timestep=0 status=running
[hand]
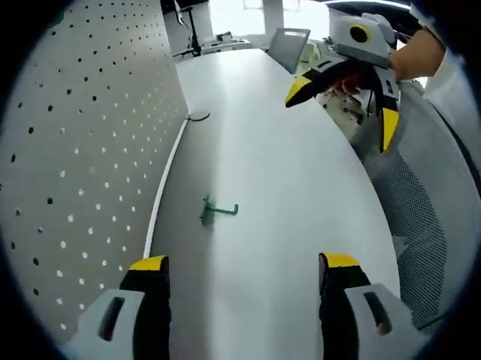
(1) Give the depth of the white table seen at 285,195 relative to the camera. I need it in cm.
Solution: Around 21.3 cm.
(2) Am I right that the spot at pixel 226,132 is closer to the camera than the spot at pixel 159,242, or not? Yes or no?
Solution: No.
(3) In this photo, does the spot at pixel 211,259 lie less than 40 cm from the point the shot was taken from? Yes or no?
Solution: Yes.
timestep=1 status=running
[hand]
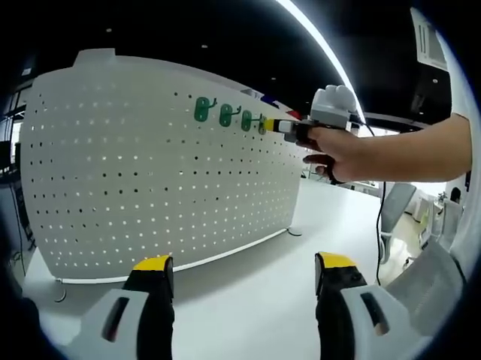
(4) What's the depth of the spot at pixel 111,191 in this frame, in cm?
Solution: Around 17.7 cm.
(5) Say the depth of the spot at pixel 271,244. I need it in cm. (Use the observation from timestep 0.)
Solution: Around 17.6 cm.
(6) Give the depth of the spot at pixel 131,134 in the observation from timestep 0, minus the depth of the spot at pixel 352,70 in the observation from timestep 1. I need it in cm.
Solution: -176.9 cm.
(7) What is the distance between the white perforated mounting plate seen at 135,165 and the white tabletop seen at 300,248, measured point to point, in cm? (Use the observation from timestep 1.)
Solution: Around 45.6 cm.
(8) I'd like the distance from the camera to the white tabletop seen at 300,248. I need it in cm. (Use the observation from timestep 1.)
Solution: Around 42.0 cm.
